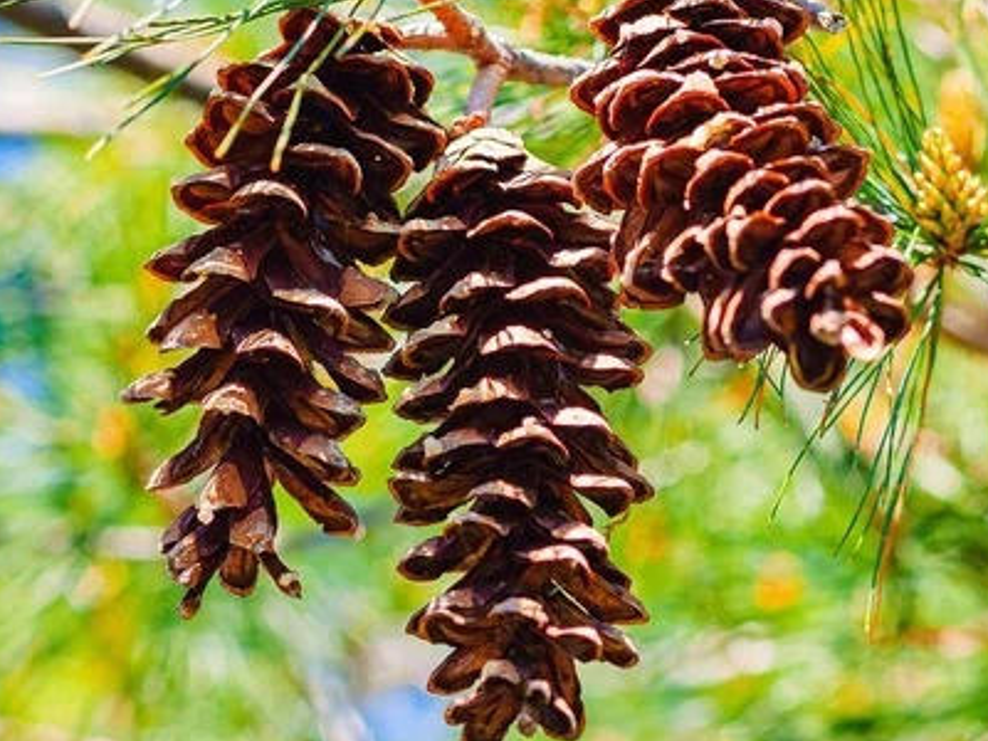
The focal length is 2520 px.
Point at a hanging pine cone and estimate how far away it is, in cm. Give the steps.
Pixel: (514, 435)
Edge pixels: (500, 134), (529, 732)
Apparent size = √((529 − 500)² + (732 − 134)²) = 599 px
Real size ≈ 13.5 cm
Depth = focal length × real size ÷ apparent size = 2520 × 13.5 ÷ 599 = 56.8 cm
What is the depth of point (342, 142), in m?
0.59
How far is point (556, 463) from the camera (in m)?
0.57
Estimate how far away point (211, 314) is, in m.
0.57
